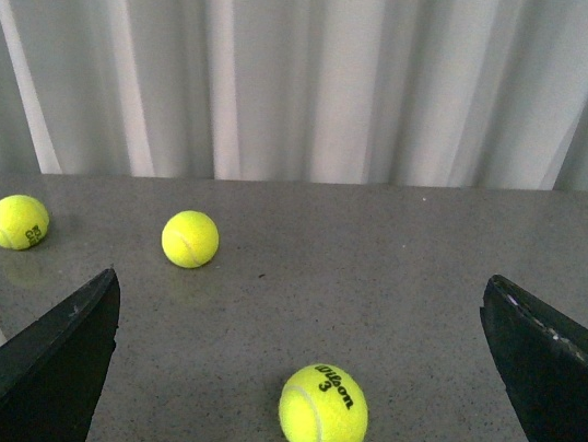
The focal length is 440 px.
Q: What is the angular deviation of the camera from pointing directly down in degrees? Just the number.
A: 56
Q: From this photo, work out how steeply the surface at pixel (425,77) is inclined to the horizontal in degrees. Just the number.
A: 86
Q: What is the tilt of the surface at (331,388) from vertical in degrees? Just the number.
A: 86
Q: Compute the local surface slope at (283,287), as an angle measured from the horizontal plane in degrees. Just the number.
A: 0
